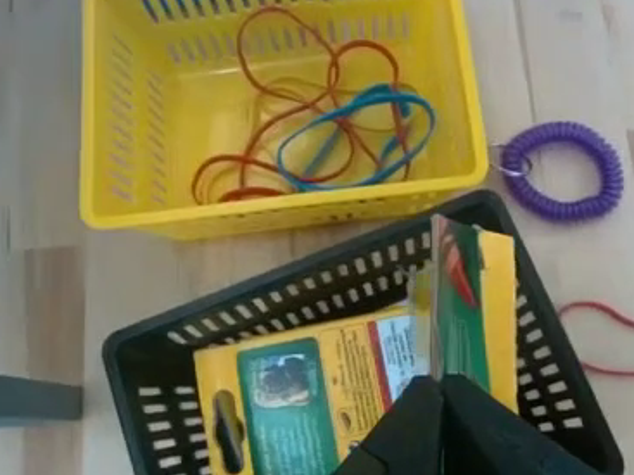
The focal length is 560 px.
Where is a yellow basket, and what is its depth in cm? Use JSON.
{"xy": [171, 106], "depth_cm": 27.0}
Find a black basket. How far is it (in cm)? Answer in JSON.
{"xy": [341, 284], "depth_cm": 21.8}
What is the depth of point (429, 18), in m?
0.250
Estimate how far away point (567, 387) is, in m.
0.195
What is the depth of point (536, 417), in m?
0.221
